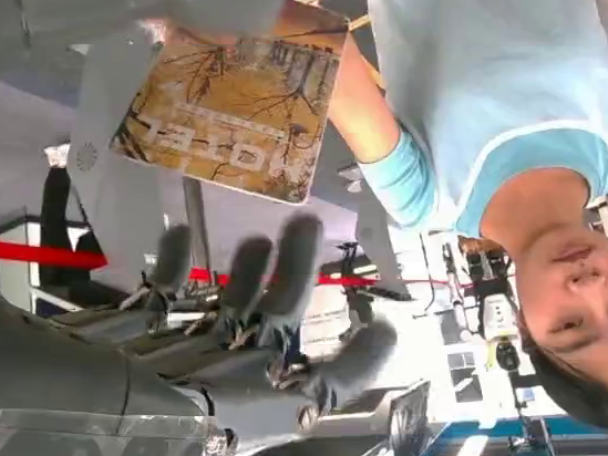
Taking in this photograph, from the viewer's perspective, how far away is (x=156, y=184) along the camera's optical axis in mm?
1546

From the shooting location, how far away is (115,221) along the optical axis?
1388mm

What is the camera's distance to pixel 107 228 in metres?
1.385

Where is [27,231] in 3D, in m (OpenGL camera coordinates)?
(-1.923, -0.026, -3.217)

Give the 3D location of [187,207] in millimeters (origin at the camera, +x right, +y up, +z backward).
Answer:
(-483, 84, -1965)

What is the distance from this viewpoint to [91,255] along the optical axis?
1389mm

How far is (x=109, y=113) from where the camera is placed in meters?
1.455

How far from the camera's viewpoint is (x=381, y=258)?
11.020ft

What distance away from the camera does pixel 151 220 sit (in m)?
1.476

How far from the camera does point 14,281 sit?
10.436 ft
